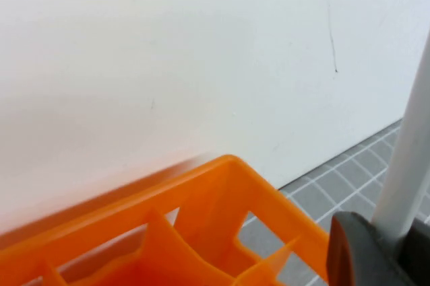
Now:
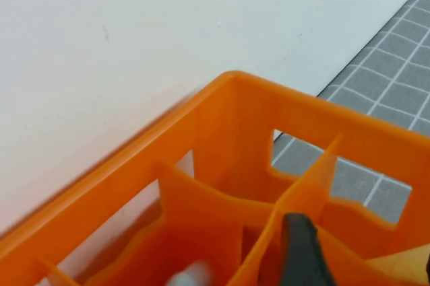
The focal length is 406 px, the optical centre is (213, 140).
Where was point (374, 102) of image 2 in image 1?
[335, 205]
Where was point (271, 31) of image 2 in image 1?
[271, 126]
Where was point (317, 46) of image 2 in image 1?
[304, 144]
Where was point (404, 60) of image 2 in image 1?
[372, 176]
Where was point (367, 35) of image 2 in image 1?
[348, 145]
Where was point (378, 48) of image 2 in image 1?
[353, 158]
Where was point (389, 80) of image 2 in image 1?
[354, 190]
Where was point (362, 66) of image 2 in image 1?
[335, 169]
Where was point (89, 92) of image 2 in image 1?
[124, 142]
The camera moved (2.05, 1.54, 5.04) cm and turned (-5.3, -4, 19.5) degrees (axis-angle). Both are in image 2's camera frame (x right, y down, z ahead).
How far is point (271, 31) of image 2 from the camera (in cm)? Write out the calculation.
In image 1: (271, 126)
Lens distortion: small
Without the rotation = (271, 126) rotated by (5.3, 4, -19.5) degrees = (286, 65)
Disparity in y = 65 − 31 = 34 px
Pixels from centre = 65 − 140 = -75 px
Depth = (focal length × move down − pixels from centre × move ahead) / disparity = (406 × 1.54 − (-75) × 5.04) / 34 = (625.24 − (-378)) / 34 = 1003.24 / 34 = 29.5 cm
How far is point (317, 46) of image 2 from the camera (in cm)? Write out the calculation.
In image 1: (304, 144)
Lens distortion: small
Without the rotation = (304, 144) rotated by (5.3, 4, -19.5) degrees = (324, 70)
Disparity in y = 70 − 46 = 24 px
Pixels from centre = 70 − 140 = -70 px
Depth = (focal length × move down − pixels from centre × move ahead) / disparity = (406 × 1.54 − (-70) × 5.04) / 24 = (625.24 − (-352.8)) / 24 = 978.04 / 24 = 40.8 cm
